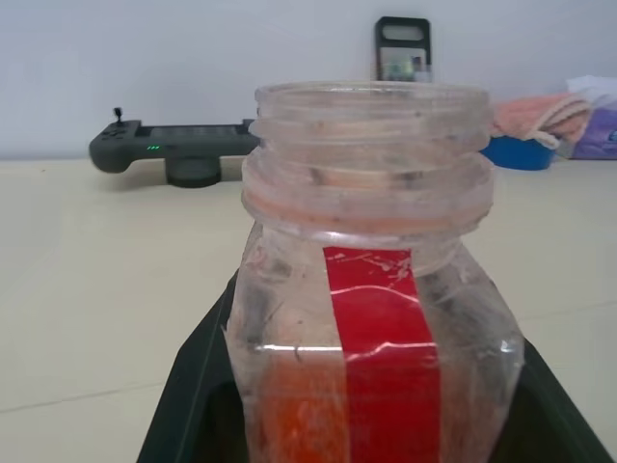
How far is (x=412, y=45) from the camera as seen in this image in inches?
22.00

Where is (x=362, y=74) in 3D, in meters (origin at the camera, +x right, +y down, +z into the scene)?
(0.081, -0.237, 0.577)

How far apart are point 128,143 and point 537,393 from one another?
0.438 metres

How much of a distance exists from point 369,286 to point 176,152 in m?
0.409

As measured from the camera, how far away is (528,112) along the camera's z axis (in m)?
0.548

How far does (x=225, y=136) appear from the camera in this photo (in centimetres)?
44.5

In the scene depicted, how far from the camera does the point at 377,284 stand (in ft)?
0.218

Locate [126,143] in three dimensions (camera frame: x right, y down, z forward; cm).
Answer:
(-19.7, -9.5, 41.2)

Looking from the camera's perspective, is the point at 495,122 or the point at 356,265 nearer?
the point at 356,265

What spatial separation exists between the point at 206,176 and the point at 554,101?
0.497 metres

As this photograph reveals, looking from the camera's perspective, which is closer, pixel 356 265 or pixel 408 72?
pixel 356 265

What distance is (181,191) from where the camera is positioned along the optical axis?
0.439 meters

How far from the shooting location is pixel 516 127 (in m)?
0.543

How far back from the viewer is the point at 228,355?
0.064 metres

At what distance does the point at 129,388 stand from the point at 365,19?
21.52 inches

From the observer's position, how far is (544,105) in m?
0.546

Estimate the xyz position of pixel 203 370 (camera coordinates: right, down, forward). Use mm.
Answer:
(-17, 23, 62)

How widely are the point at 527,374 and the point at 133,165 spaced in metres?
0.527

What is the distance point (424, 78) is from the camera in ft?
1.842

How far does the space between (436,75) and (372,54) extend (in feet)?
0.374
